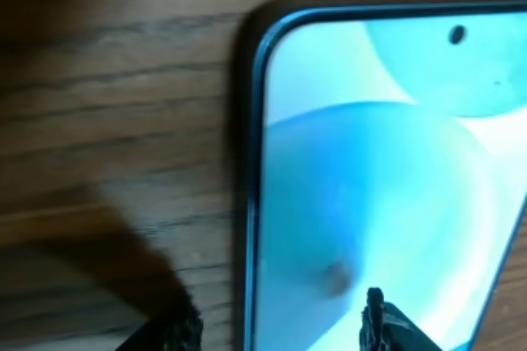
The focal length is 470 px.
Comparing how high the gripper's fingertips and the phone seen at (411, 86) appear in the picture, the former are lower.
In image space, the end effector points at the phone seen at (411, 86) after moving up.
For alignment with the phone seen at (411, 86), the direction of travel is right.
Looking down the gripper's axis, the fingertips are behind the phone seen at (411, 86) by 1 centimeter.
